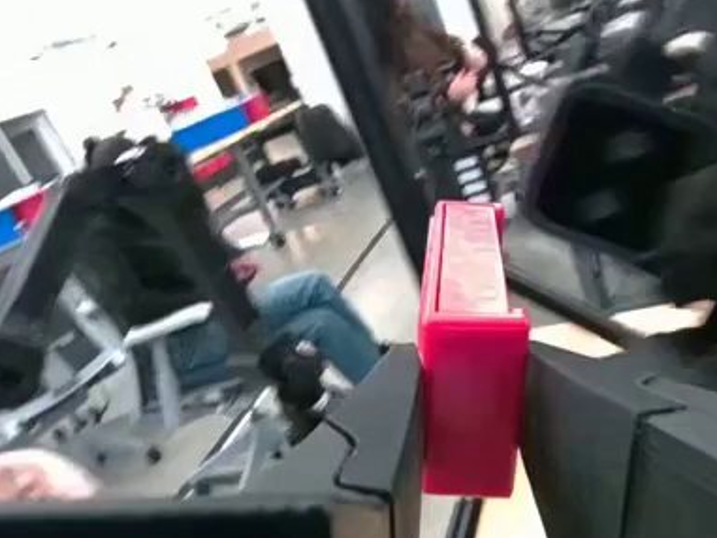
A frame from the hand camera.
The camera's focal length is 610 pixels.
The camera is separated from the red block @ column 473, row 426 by 3.7 in.
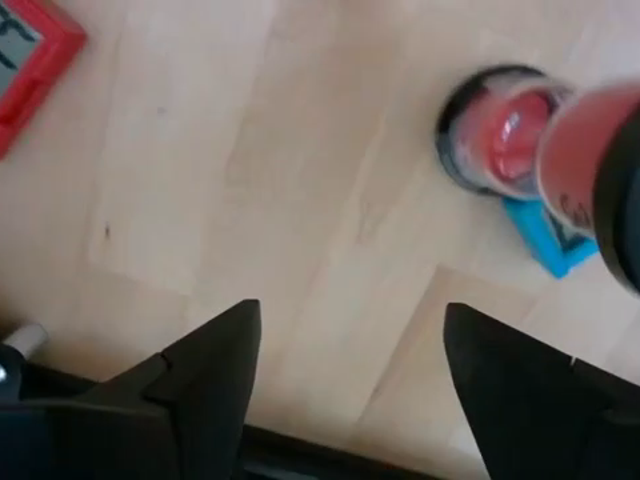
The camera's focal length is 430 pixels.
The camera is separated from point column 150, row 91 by 6.0 in.
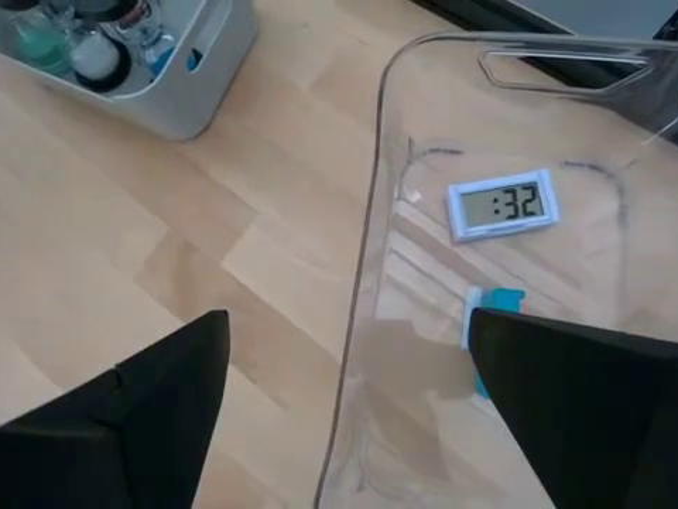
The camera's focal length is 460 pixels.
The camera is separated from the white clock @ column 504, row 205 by 11.6 in.
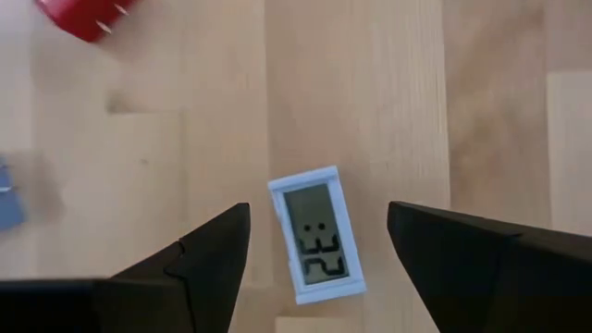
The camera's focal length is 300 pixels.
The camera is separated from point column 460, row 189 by 6.1 in.
